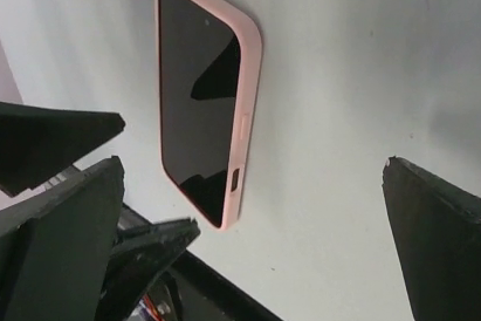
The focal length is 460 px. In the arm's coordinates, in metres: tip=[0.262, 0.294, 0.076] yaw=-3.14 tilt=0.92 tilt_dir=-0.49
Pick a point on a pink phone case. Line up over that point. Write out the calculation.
Pink phone case: at (232, 16)
Spot straight below the gripper: (364, 110)
Offset right in the image ≈ -0.071 m
Offset up in the image ≈ 0.024 m
Image right, in the arm's axes = (cos(yaw), sin(yaw)) = (cos(-3.14), sin(-3.14)) = (-1.000, -0.002)
Image up, in the arm's axes = (-sin(yaw), cos(yaw)) = (0.002, -1.000)
Move = offset right × image right + offset up × image up = -0.071 × (-1.000, -0.002) + 0.024 × (0.002, -1.000) = (0.071, -0.024) m
Target = tip + move = (0.262, 0.294) + (0.071, -0.024) = (0.333, 0.270) m
Distance to move = √(0.071² + (-0.024)²) = 0.075 m
Lined up before moving (within 0.02 m)? 0.075 ≥ 0.02, so no
